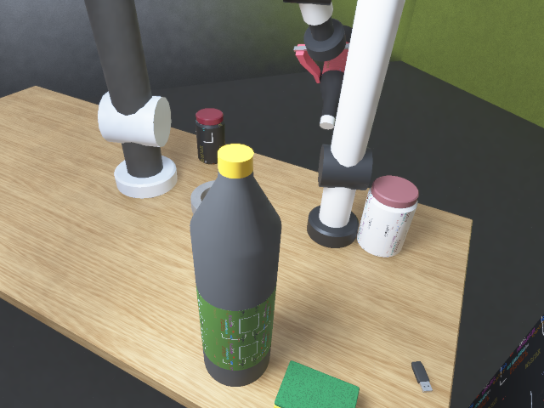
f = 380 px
Depth to the spot at (189, 174), please. [cm]
83.8 centimetres
farther from camera: the spot at (66, 352) or the spot at (152, 148)?
the spot at (66, 352)
Where along the depth axis is the jar located at (388, 215), counting from the camera? [cm]
60.8 centimetres
From the camera, how far is the USB stick located at (422, 376)? [cm]
49.3 centimetres
Report the depth difference of the spot at (164, 405) with respect to the bottle located at (235, 270). [cm]
97.9 centimetres
The spot at (213, 257) closer than the spot at (359, 354)?
yes
